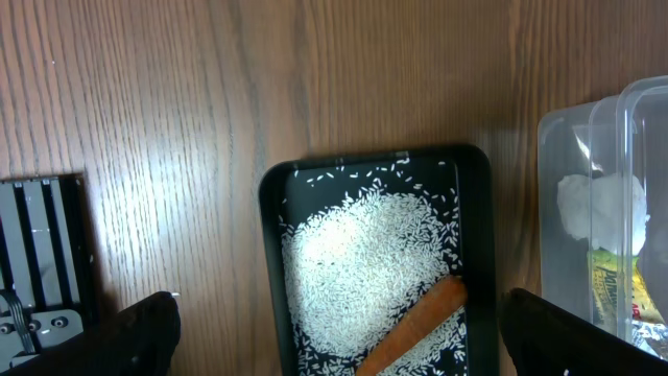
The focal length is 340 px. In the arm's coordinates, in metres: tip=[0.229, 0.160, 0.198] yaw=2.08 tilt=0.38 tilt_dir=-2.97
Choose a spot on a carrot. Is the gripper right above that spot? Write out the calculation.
Carrot: pixel (444, 298)
Going straight down, the gripper lands at: (304, 202)
Gap right in the image ≈ 0.122 m
Gap up in the image ≈ -0.082 m
Image right, in the arm's axes = (cos(yaw), sin(yaw)) = (cos(2.08), sin(2.08)) = (-0.487, 0.873)
Image up, in the arm's axes = (-sin(yaw), cos(yaw)) = (-0.873, -0.487)
Move = gap right · image right + gap up · image up = 0.122 · (-0.487, 0.873) + (-0.082) · (-0.873, -0.487) = (0.012, 0.146) m
Target = tip + move = (0.229, 0.160) + (0.012, 0.146) = (0.241, 0.306) m
Distance to move = √(0.012² + 0.146²) = 0.146 m
Lined up (within 0.02 m)? 0.146 ≥ 0.02, so no
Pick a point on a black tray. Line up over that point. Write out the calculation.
Black tray: pixel (464, 167)
Going straight down, the gripper lands at: (304, 202)
Gap right in the image ≈ 0.142 m
Gap up in the image ≈ 0.033 m
Image right, in the arm's axes = (cos(yaw), sin(yaw)) = (cos(2.08), sin(2.08)) = (-0.487, 0.873)
Image up, in the arm's axes = (-sin(yaw), cos(yaw)) = (-0.873, -0.487)
Move = gap right · image right + gap up · image up = 0.142 · (-0.487, 0.873) + 0.033 · (-0.873, -0.487) = (-0.098, 0.108) m
Target = tip + move = (0.229, 0.160) + (-0.098, 0.108) = (0.131, 0.268) m
Distance to move = √((-0.098)² + 0.108²) = 0.146 m
Lined up before the move (within 0.02 m)? 0.146 ≥ 0.02, so no
